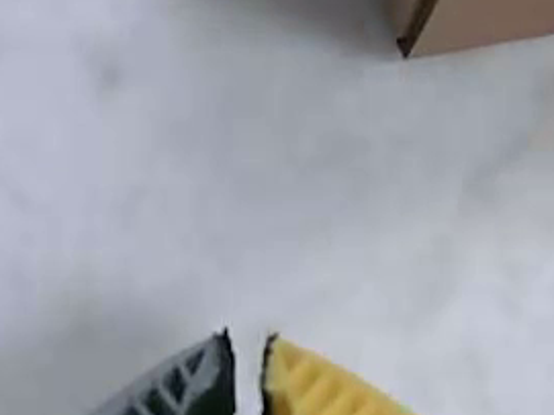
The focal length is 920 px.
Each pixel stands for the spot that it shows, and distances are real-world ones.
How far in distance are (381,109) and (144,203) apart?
4.2 centimetres

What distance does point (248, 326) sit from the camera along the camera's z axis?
0.148 m

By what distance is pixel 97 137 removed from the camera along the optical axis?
152mm

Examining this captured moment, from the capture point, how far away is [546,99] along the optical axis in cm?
15.5

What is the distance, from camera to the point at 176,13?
0.155 meters

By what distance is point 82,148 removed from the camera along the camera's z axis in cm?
15.1

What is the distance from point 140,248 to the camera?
0.489ft

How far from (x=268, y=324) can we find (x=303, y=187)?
0.023 metres

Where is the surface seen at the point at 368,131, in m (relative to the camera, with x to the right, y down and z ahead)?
(0.015, -0.013, 0.153)

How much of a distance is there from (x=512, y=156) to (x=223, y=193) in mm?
49

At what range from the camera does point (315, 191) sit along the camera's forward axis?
0.497 feet

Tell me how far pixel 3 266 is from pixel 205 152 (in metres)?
0.037

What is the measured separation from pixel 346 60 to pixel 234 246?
37 mm

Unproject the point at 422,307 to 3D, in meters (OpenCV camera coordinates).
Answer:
(0.023, 0.016, 0.149)

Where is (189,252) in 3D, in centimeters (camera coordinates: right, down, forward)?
(-1.4, 0.7, 14.9)

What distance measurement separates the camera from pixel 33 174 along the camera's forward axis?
15.0cm

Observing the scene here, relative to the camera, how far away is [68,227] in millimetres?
149
